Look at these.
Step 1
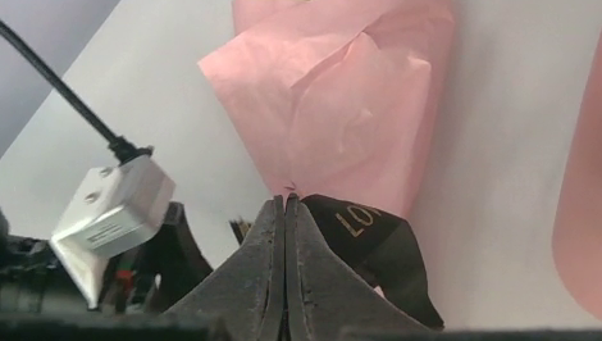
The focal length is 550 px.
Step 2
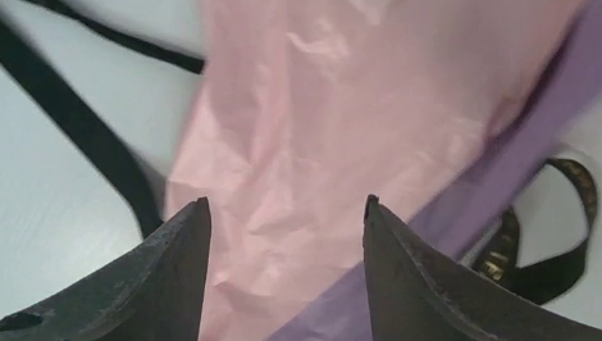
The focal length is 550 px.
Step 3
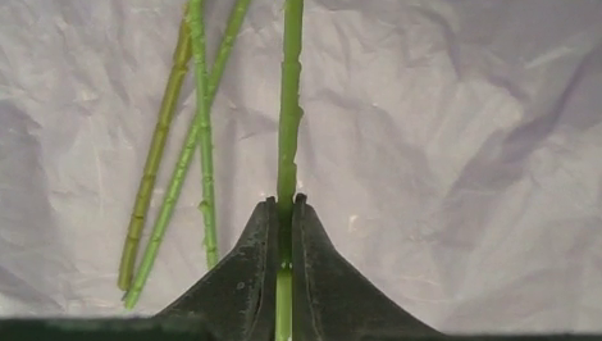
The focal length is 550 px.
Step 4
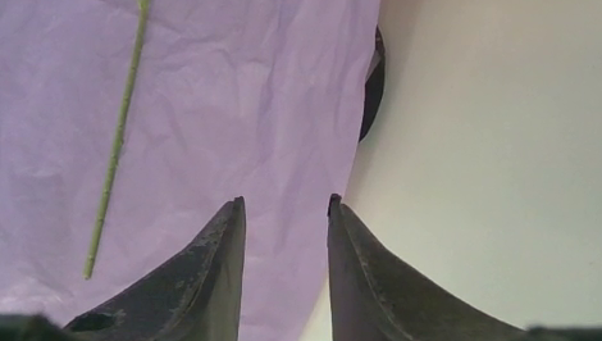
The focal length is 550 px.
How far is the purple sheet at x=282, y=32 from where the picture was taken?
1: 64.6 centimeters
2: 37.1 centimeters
2
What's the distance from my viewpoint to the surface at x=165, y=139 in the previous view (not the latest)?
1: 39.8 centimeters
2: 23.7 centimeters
2
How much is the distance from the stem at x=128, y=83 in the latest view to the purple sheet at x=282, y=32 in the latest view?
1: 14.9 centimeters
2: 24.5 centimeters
1
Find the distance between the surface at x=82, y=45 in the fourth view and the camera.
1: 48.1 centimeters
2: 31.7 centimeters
1
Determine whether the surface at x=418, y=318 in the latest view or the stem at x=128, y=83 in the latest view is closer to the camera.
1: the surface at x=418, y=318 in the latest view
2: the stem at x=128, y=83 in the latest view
1
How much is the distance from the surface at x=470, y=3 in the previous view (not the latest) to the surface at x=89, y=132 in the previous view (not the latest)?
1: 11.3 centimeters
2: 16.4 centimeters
2
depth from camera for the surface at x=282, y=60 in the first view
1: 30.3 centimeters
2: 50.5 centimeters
2
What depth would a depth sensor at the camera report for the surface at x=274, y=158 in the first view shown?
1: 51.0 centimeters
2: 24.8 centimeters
1
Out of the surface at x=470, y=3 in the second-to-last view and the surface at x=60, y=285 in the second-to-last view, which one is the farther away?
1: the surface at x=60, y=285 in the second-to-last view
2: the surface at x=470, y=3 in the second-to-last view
1
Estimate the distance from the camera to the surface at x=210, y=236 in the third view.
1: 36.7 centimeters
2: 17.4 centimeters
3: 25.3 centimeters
3
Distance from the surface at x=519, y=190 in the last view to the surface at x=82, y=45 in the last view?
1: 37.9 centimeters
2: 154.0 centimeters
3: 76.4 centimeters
1
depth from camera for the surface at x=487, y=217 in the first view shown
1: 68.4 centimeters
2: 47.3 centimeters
2
